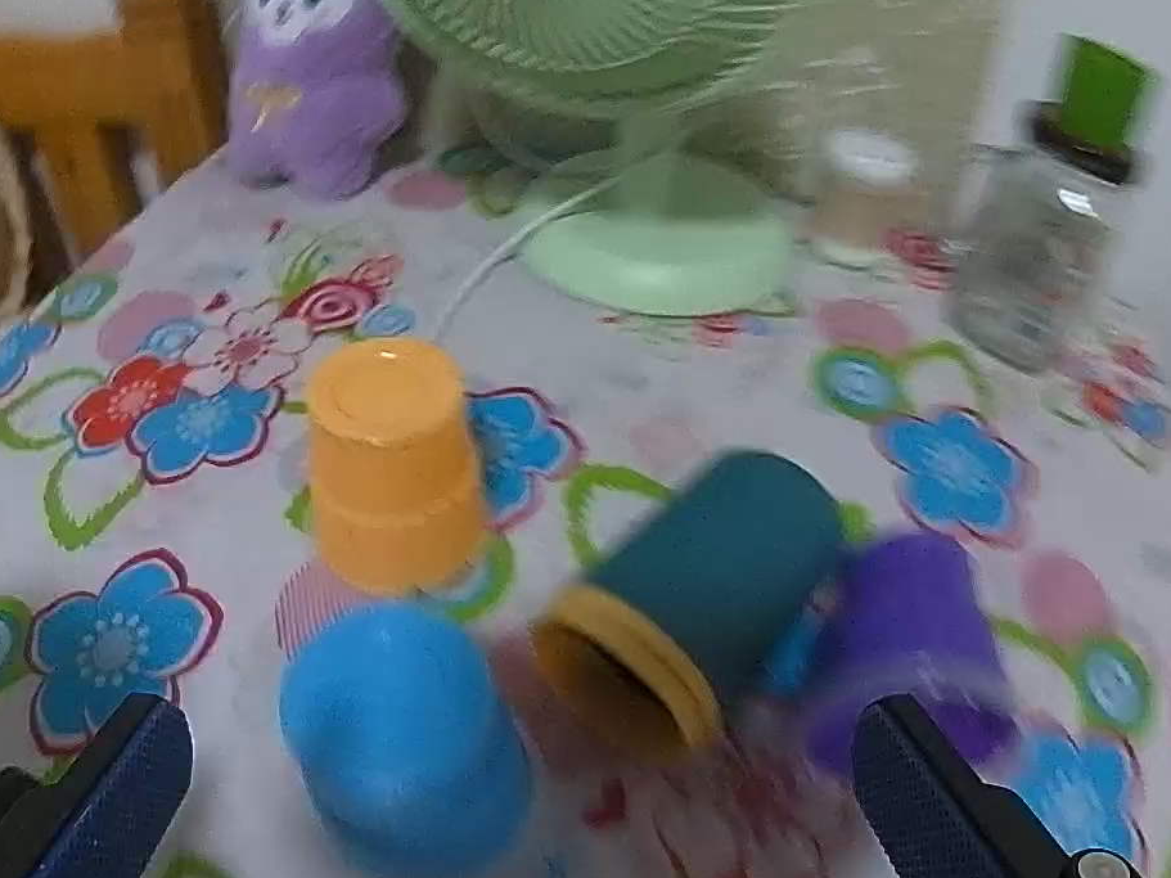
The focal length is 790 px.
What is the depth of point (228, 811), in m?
0.24
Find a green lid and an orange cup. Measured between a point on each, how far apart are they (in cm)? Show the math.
Green lid: pixel (1102, 97), depth ≈ 27.8 cm
Orange cup: pixel (393, 464), depth ≈ 24.7 cm
Offset across the image ≈ 37.4 cm
Depth offset = 27.8 - 24.7 = 3.1 cm
Distance = sqrt(offset across the image^2 + depth offset^2) = sqrt(37.4^2 + 3.1^2) = 37.5 cm
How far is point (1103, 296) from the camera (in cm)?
44.8
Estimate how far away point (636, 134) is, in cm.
40.4
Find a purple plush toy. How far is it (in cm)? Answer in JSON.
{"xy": [310, 46], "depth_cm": 43.3}
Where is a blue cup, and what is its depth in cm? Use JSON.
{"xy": [400, 741], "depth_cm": 17.4}
